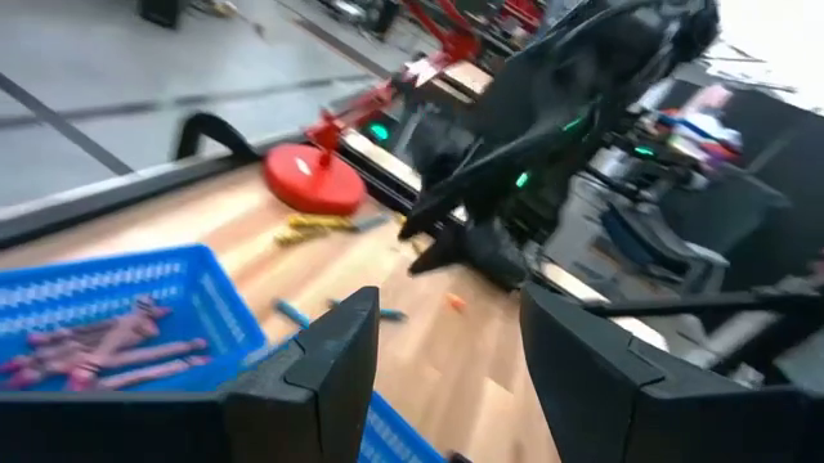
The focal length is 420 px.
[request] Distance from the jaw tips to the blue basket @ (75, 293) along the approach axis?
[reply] 0.164 meters
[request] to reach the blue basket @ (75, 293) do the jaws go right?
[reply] No
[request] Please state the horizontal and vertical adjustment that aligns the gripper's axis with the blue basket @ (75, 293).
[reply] Left by 0.253 meters; down by 0.084 meters
